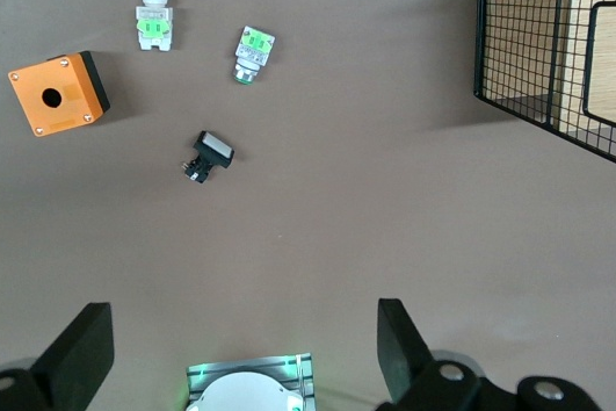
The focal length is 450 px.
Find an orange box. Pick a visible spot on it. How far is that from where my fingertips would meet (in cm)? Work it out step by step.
Where the fingertips would meet: at (248, 311), depth ≈ 16.4 cm
Orange box: at (59, 92), depth ≈ 49.5 cm
Forward = object depth − fingertip depth = 49.5 − 16.4 = 33.1 cm
Right of the fingertips ≈ -22.9 cm
Down from the fingertips ≈ -11.6 cm
Total distance = √(forward² + right² + down²) = √(33.1² + (-22.9)² + (-11.6)²) = 41.9 cm
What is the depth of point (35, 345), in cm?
67.4
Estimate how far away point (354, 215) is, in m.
0.63
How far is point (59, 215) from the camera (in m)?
0.61
